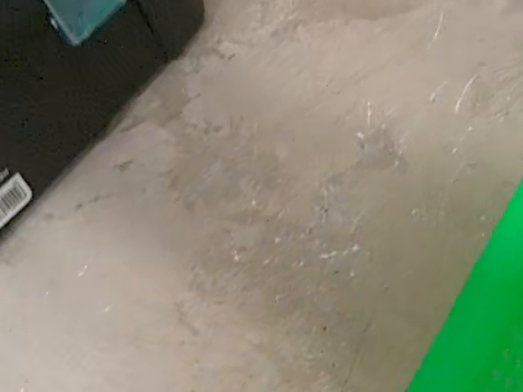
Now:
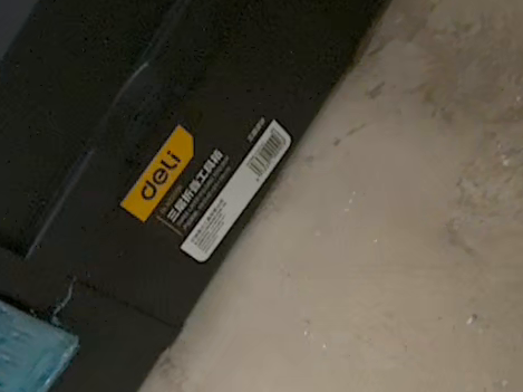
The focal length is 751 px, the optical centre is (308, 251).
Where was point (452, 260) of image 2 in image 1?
[177, 339]
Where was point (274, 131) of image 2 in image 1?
[17, 183]
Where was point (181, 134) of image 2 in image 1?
out of view
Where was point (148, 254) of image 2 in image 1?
out of view
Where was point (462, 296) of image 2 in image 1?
[183, 373]
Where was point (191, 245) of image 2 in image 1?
out of view
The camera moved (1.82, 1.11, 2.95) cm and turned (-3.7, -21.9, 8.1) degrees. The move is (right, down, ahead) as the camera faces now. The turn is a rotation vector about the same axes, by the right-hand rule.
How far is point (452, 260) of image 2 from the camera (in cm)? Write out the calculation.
Match in image 1: (177, 339)
Lens distortion: small, but non-square pixels can throw off triangulation
Depth ≈ 34.9 cm
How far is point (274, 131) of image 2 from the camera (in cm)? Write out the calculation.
Match in image 1: (17, 183)
Lens distortion: small, but non-square pixels can throw off triangulation
Depth ≈ 42.6 cm
